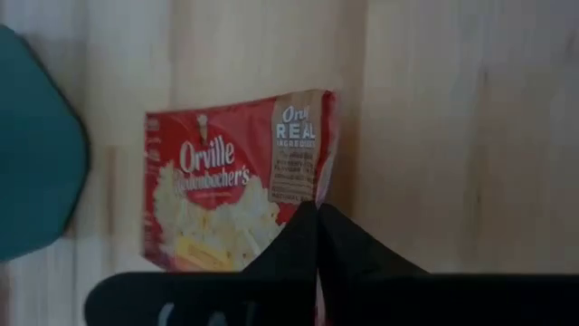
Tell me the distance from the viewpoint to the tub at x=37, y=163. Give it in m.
Approximately 0.234 m.

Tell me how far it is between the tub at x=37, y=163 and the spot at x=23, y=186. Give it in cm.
Approximately 2.1 cm.

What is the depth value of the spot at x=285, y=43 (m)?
Approximately 0.160 m.

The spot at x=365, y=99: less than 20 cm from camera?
Yes.

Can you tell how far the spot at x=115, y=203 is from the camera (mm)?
Approximately 242 mm.

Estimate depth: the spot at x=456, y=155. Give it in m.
Approximately 0.124 m.

